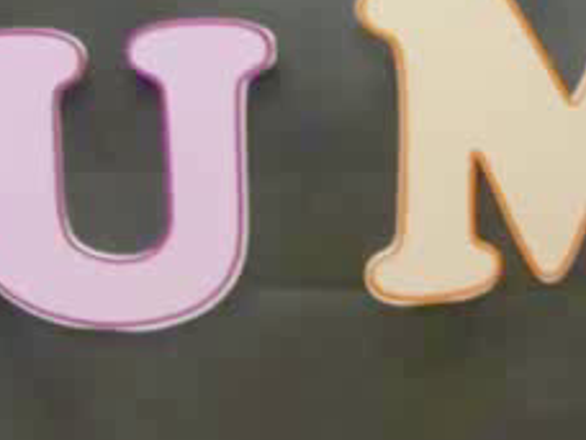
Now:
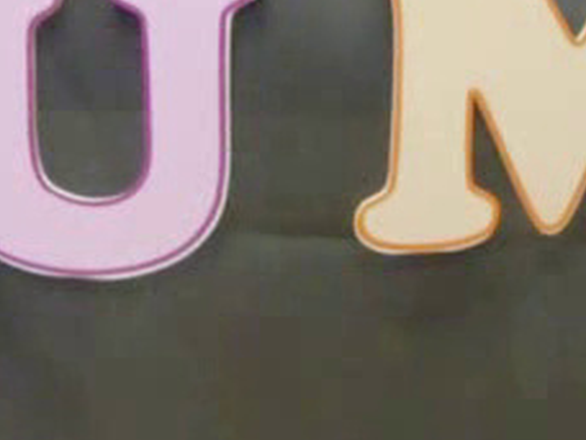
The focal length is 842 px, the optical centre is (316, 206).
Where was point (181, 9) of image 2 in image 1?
[198, 78]
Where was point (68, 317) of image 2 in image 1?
[97, 366]
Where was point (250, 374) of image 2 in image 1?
[271, 416]
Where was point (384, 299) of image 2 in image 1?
[394, 344]
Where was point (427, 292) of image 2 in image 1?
[435, 336]
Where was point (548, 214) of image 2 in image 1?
[548, 263]
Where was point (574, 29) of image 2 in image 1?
[569, 88]
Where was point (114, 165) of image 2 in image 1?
[138, 225]
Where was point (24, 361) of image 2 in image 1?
[58, 407]
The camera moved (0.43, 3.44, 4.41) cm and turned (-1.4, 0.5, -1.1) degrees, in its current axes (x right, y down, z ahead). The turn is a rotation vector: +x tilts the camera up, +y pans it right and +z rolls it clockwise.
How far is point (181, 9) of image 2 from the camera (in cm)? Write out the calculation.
Match in image 1: (198, 78)
Lens distortion: too large to triangulate
Depth by eye ≈ 62.9 cm
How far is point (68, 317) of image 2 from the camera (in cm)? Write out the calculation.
Match in image 1: (97, 366)
Lens distortion: too large to triangulate
Depth by eye ≈ 65.5 cm
